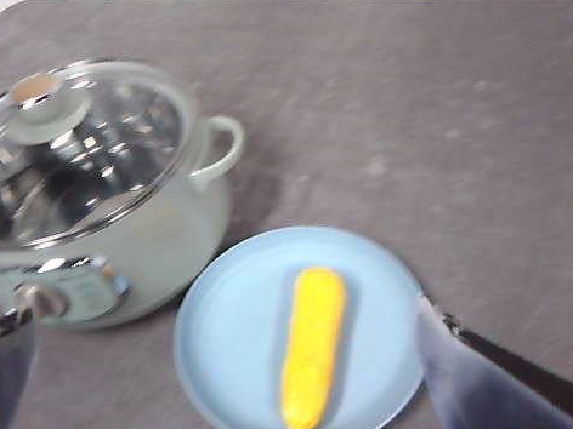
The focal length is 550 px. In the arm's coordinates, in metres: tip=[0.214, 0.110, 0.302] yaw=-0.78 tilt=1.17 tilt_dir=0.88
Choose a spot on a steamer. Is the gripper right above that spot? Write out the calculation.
Steamer: pixel (149, 232)
Spot straight below the gripper: below the picture
Error right in the picture ≈ -0.096 m
Error up in the picture ≈ 0.213 m
Picture right, in the arm's axes = (cos(yaw), sin(yaw)) = (cos(-0.78), sin(-0.78)) = (0.711, -0.703)
Picture up, in the arm's axes = (-sin(yaw), cos(yaw)) = (0.703, 0.711)
Move = error right × picture right + error up × picture up = -0.096 × (0.711, -0.703) + 0.213 × (0.703, 0.711) = (0.081, 0.219) m
Goal = tip + move = (0.214, 0.110) + (0.081, 0.219) = (0.295, 0.329) m
Length of the move = √(0.081² + 0.219²) = 0.233 m
Lined up (within 0.02 m)? 0.233 ≥ 0.02, so no
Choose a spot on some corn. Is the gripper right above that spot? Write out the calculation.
Corn: pixel (312, 345)
Spot straight below the gripper: below the picture
Error right in the picture ≈ 0.016 m
Error up in the picture ≈ 0.142 m
Picture right, in the arm's axes = (cos(yaw), sin(yaw)) = (cos(-0.78), sin(-0.78)) = (0.711, -0.703)
Picture up, in the arm's axes = (-sin(yaw), cos(yaw)) = (0.703, 0.711)
Move = error right × picture right + error up × picture up = 0.016 × (0.711, -0.703) + 0.142 × (0.703, 0.711) = (0.111, 0.090) m
Goal = tip + move = (0.214, 0.110) + (0.111, 0.090) = (0.325, 0.200) m
Length of the move = √(0.111² + 0.090²) = 0.143 m
Lined up (within 0.02 m)? 0.143 ≥ 0.02, so no
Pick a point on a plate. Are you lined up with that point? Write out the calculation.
Plate: pixel (221, 352)
Spot straight below the gripper: below the picture
Error right in the picture ≈ -0.059 m
Error up in the picture ≈ 0.165 m
Picture right, in the arm's axes = (cos(yaw), sin(yaw)) = (cos(-0.78), sin(-0.78)) = (0.711, -0.703)
Picture up, in the arm's axes = (-sin(yaw), cos(yaw)) = (0.703, 0.711)
Move = error right × picture right + error up × picture up = -0.059 × (0.711, -0.703) + 0.165 × (0.703, 0.711) = (0.074, 0.159) m
Goal = tip + move = (0.214, 0.110) + (0.074, 0.159) = (0.288, 0.269) m
Length of the move = √(0.074² + 0.159²) = 0.175 m
Lined up (within 0.02 m)? 0.175 ≥ 0.02, so no
